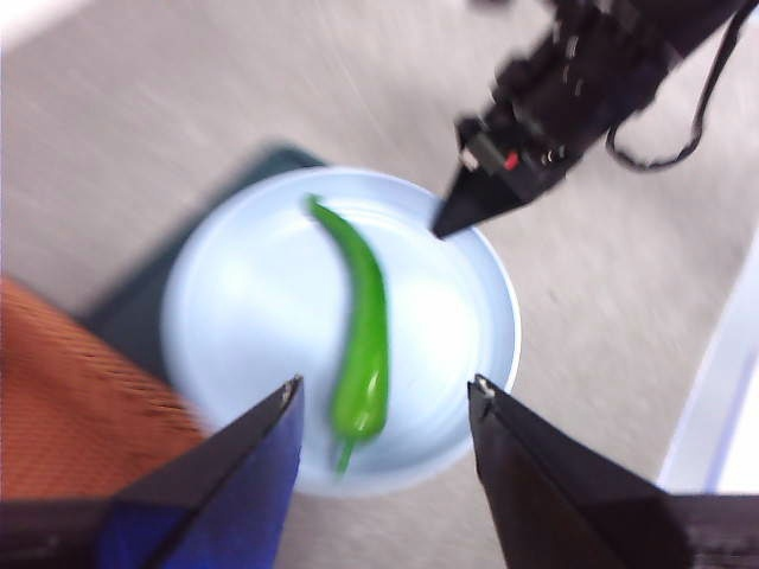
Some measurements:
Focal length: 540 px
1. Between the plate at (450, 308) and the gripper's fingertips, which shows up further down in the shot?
the gripper's fingertips
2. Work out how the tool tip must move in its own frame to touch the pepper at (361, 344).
left by 1.7 cm, down by 7.9 cm, forward by 18.5 cm
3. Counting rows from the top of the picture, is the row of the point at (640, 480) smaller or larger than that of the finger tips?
larger
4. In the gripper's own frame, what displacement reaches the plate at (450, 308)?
right by 4.7 cm, down by 8.9 cm, forward by 26.5 cm
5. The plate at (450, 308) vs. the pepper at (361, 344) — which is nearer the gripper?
pepper
